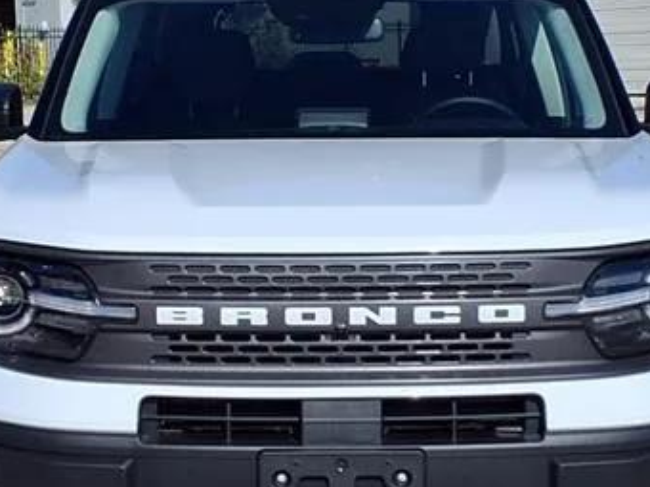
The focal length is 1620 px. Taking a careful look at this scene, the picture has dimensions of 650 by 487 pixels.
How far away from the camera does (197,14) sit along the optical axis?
503cm

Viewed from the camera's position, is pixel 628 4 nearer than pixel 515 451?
No

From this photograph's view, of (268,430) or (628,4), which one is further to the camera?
(628,4)

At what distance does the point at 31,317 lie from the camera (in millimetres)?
3481

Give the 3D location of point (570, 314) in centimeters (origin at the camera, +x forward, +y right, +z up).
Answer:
(340, 52, -15)

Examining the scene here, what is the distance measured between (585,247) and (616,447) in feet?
1.40

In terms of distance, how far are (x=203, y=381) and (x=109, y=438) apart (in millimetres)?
229

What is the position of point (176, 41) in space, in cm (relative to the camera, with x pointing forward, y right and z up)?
(494, -45, 62)

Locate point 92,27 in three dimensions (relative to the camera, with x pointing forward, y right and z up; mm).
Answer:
(4969, -710, 660)

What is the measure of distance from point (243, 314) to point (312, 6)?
188 centimetres

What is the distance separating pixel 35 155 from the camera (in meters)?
4.33

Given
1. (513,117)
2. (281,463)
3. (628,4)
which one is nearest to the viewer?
(281,463)

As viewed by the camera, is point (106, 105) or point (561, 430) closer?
point (561, 430)

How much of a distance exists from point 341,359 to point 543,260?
1.55 ft

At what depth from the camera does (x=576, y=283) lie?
11.2 ft

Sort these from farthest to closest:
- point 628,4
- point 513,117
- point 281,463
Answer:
1. point 628,4
2. point 513,117
3. point 281,463

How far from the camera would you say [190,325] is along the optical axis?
3379mm

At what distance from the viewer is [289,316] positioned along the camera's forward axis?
11.0 ft

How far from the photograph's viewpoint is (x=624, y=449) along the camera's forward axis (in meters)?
3.36

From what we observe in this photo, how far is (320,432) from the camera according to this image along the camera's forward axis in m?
3.33

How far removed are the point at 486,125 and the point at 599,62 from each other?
0.46m

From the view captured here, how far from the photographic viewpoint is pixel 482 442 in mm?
3356

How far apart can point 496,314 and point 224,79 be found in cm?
171
